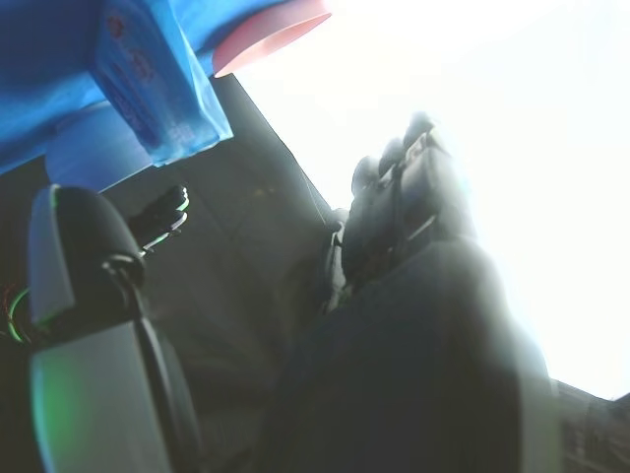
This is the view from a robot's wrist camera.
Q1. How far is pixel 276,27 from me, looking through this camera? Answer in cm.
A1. 28.6 centimeters

